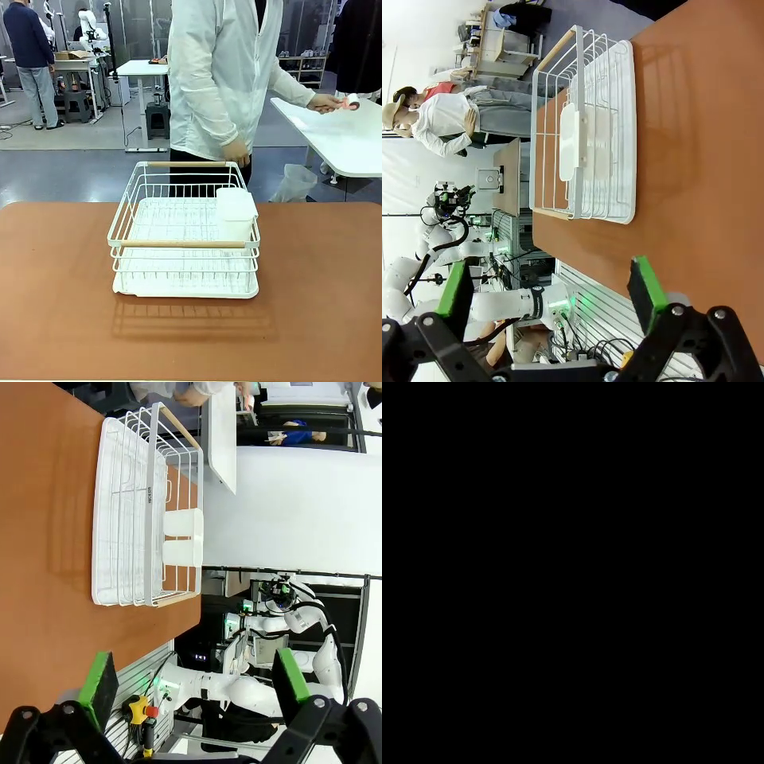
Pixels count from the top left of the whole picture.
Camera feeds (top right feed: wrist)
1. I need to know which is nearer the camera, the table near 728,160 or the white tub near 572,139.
table
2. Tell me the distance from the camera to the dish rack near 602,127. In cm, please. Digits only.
57.2
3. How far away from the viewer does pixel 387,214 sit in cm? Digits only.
309.2
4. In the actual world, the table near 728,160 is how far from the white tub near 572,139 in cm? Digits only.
29.7
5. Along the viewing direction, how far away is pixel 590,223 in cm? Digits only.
78.7
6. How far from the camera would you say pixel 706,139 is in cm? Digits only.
43.1
